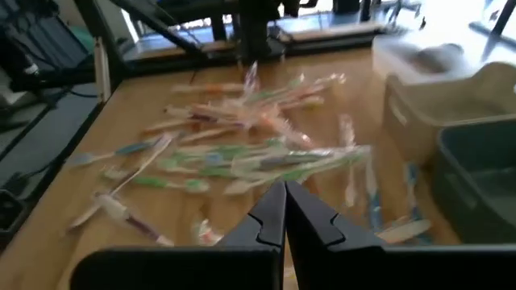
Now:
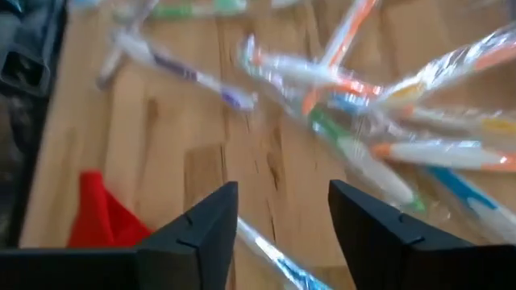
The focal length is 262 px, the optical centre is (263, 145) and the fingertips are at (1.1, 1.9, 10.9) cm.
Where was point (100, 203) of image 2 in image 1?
out of view
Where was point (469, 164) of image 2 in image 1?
out of view
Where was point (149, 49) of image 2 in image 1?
[124, 210]
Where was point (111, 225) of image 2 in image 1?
out of view
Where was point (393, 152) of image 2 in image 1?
out of view
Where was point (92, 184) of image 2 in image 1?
out of view
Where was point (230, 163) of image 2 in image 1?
out of view
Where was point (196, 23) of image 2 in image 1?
[166, 192]
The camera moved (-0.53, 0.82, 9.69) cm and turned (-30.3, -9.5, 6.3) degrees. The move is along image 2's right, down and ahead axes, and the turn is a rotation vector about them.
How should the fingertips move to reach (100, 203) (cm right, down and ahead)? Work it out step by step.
Same point in image 1: out of view, so can't triangulate
Depth ≈ 22.0 cm
Right of the camera = (x - centre x) * depth / focal length = (100 - 263) * 22.0 / 262 = -13.7 cm
Down from the camera = (y - centre y) * depth / focal length = (203 - 145) * 22.0 / 262 = 4.9 cm
From the fingertips = (right, down, depth) - fingertips = (-13.7, 4.9, 22.0) - (1.1, 1.9, 10.9) = (-14.8, 3.0, 11.1) cm
Is that point where the fingertips would close? no
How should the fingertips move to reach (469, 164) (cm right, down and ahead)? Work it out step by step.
Same point in image 1: out of view, so can't triangulate
Depth ≈ 15.5 cm
Right of the camera = (x - centre x) * depth / focal length = (469 - 263) * 15.5 / 262 = 12.2 cm
Down from the camera = (y - centre y) * depth / focal length = (164 - 145) * 15.5 / 262 = 1.1 cm
From the fingertips = (right, down, depth) - fingertips = (12.2, 1.1, 15.5) - (1.1, 1.9, 10.9) = (11.1, -0.8, 4.6) cm
Is that point where the fingertips would close? no
